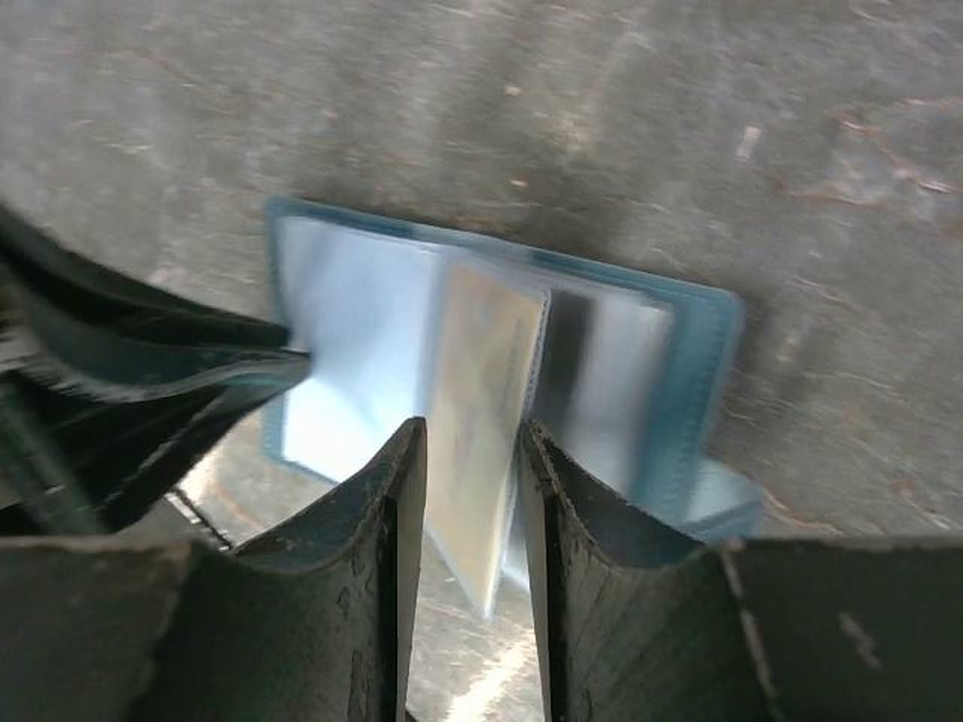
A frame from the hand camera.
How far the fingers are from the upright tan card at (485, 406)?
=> about 14 millimetres
